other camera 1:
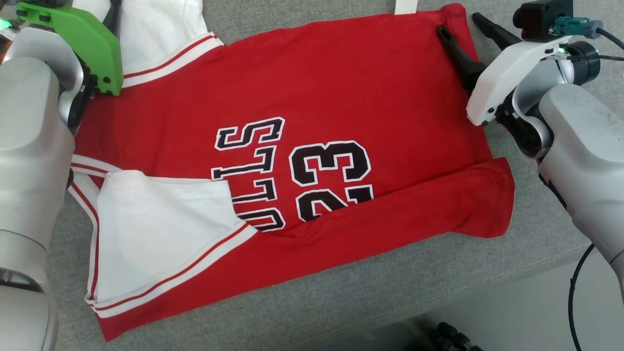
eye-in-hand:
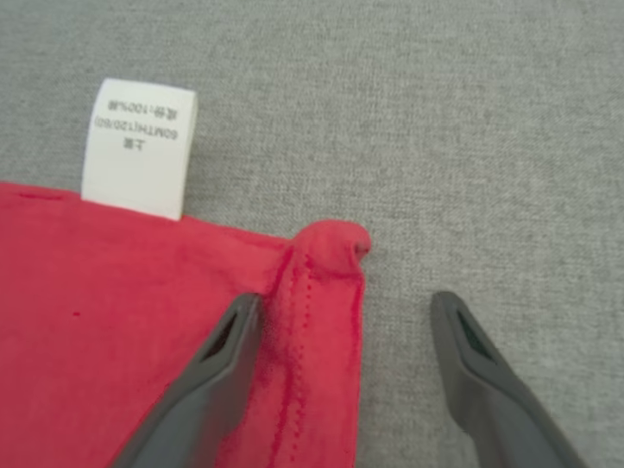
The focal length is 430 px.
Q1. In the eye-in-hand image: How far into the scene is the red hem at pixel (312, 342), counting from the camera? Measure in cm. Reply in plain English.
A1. Along the camera's viewing axis, the red hem at pixel (312, 342) is 9.5 cm out.

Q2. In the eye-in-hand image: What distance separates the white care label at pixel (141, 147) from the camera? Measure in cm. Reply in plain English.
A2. The z-distance from the camera to the white care label at pixel (141, 147) is 10.6 cm.

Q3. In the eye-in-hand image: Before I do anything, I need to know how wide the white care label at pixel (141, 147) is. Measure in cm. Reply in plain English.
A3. To fit around the white care label at pixel (141, 147), the fingers should spread 2.6 cm.

